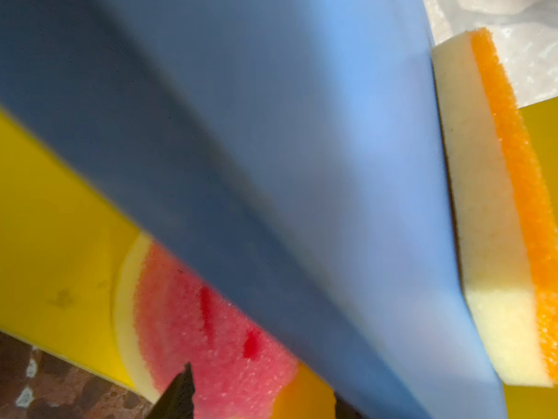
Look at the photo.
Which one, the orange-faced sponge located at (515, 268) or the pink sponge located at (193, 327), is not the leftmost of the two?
The orange-faced sponge.
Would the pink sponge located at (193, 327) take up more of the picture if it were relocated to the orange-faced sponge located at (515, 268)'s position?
Yes.
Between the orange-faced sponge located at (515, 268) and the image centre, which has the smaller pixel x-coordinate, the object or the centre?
The centre.
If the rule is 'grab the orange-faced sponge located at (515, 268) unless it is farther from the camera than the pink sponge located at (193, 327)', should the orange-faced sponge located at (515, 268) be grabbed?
Yes.
